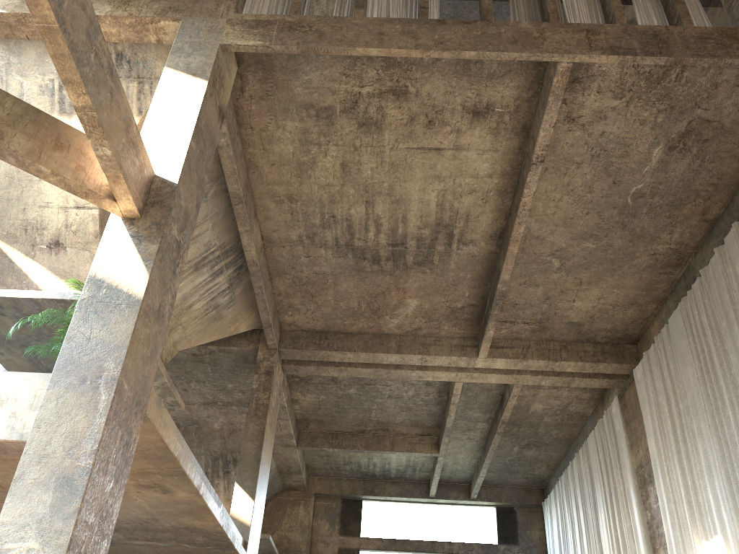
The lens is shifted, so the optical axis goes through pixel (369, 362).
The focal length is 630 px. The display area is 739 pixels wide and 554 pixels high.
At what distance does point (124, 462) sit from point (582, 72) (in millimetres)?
7818

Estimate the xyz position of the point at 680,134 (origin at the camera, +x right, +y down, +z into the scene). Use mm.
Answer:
(4728, -3466, 9629)

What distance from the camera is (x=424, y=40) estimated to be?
8205 mm

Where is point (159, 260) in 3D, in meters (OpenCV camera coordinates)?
(-2.11, -1.03, 6.37)

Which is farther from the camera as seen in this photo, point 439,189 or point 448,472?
point 448,472

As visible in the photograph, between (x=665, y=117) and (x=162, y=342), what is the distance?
7.90 metres

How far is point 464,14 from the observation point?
12529 mm

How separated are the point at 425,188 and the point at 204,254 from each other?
164 inches

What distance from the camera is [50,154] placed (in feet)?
20.1

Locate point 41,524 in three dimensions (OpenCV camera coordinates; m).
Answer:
(-2.51, 1.24, 4.86)

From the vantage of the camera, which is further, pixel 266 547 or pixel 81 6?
pixel 266 547

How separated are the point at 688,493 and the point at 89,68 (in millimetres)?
11194

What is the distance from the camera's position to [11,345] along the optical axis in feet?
31.9

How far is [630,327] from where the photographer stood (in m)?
13.9

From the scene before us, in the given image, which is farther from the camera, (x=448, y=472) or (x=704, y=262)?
(x=448, y=472)

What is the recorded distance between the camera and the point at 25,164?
6017 mm

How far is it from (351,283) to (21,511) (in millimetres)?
8962

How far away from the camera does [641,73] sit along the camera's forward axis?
8.82 meters

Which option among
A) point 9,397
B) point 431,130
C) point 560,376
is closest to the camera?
point 9,397

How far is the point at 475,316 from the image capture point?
45.4 ft

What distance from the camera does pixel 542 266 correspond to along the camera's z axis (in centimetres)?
1235

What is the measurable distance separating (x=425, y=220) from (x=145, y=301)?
656 centimetres

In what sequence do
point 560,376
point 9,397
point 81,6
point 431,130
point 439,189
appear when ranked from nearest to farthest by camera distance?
1. point 81,6
2. point 9,397
3. point 431,130
4. point 439,189
5. point 560,376
